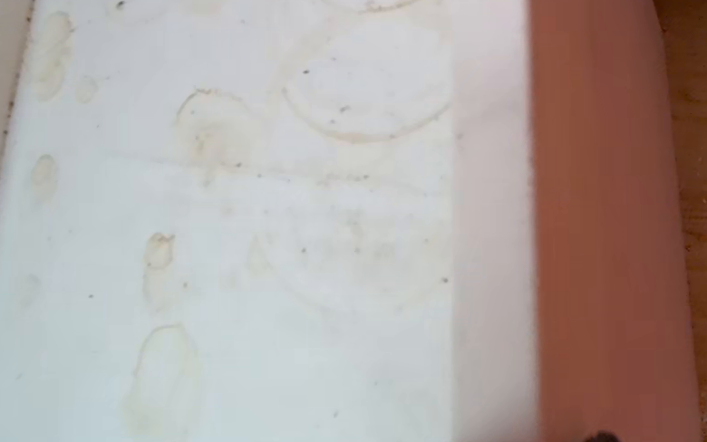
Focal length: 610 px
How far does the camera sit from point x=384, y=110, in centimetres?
~13.7 centimetres
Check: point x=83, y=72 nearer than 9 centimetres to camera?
nope
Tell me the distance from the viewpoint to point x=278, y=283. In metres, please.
~0.148 metres
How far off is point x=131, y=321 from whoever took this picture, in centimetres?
~17.4 centimetres
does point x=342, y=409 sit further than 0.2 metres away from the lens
nope
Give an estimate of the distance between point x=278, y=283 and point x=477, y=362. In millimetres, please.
~71 millimetres
